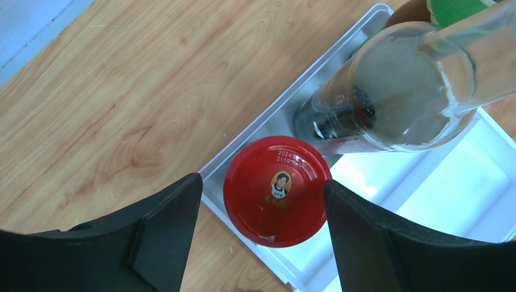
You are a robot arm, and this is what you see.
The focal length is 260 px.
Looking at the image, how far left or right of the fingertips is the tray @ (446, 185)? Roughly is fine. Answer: Should be 0.22 metres to the right.
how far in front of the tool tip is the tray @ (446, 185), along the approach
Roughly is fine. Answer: 0.09 metres forward.
